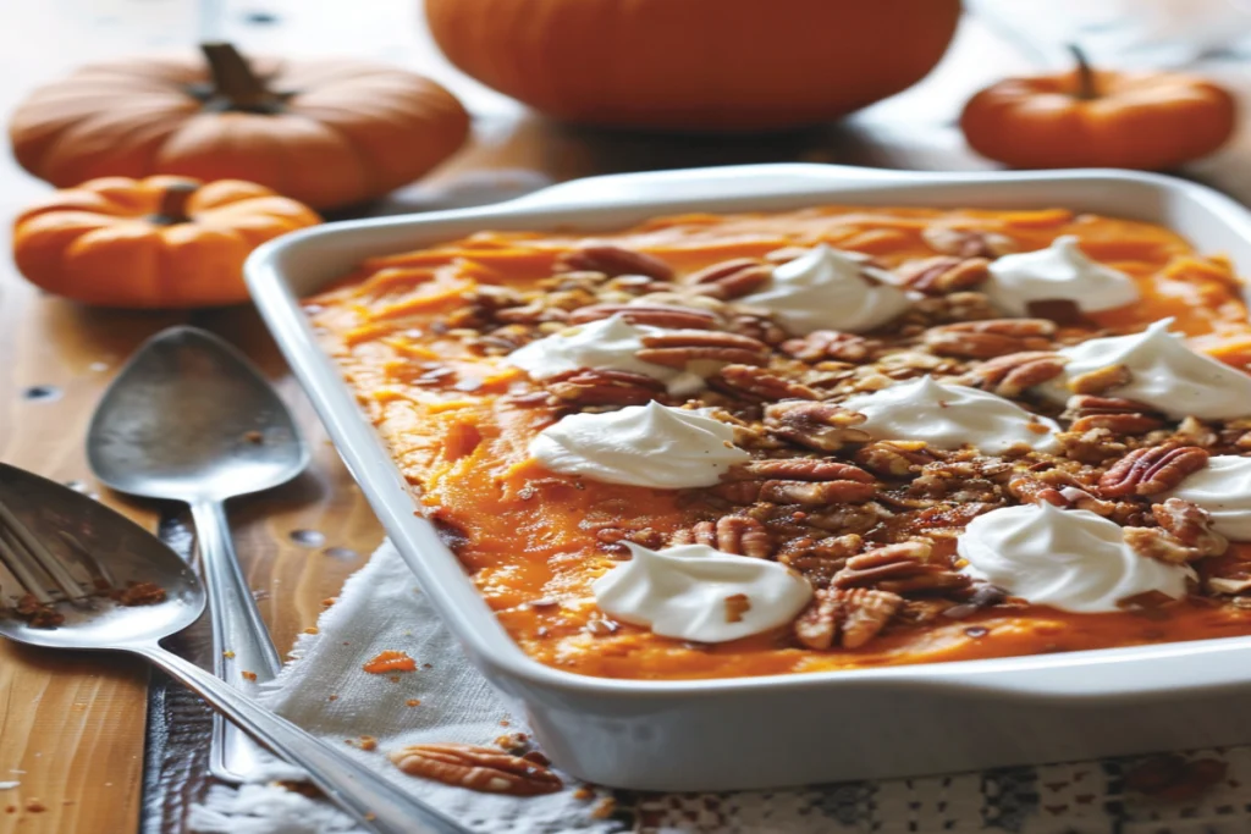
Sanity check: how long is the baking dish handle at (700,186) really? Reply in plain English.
Around 121 mm, longest side.
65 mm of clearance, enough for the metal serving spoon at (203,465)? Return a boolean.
true
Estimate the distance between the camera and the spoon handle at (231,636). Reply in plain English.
Maybe 531 mm.
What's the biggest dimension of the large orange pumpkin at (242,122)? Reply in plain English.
close to 146 mm
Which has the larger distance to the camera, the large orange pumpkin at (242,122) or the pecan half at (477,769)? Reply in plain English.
Looks like the large orange pumpkin.
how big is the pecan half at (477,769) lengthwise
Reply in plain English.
around 35 mm
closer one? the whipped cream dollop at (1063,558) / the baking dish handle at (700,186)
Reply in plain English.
Looks like the whipped cream dollop.
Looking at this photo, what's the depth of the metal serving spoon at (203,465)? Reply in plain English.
I'd estimate 599 mm.
